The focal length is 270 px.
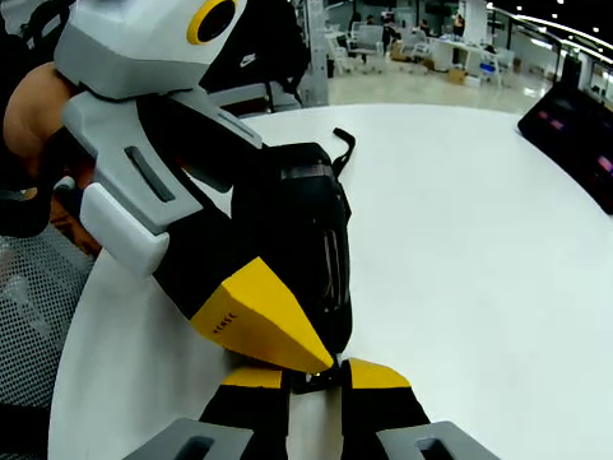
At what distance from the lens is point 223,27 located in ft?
0.289

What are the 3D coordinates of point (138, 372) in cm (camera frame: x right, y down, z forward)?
(-10.5, 8.8, 12.6)

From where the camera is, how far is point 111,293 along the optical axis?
172 mm

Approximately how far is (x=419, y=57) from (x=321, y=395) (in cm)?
476.8

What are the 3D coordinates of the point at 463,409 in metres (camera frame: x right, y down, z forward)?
(0.078, 0.092, 0.097)

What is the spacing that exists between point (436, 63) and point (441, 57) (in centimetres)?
12.4

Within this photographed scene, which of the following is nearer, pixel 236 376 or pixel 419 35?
pixel 236 376

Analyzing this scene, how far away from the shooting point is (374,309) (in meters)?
0.150

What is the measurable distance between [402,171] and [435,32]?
5456mm

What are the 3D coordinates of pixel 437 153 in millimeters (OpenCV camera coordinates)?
(147, -86, 269)

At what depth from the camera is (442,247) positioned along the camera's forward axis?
0.573 feet

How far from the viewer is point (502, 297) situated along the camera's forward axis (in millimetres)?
139

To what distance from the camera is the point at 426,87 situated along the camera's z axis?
2715 mm

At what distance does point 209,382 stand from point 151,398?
0.041 m

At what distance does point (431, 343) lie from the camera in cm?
12.8

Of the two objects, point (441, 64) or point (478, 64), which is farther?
point (441, 64)

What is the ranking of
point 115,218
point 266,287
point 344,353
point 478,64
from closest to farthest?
point 115,218
point 266,287
point 344,353
point 478,64

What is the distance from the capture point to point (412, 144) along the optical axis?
0.288 meters

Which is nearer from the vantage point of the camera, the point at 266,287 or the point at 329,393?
the point at 266,287

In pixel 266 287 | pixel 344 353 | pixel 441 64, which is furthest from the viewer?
pixel 441 64

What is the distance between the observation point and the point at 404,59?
3551 mm

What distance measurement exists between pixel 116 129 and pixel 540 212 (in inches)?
12.53

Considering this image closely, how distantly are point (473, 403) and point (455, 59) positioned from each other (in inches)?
176.62
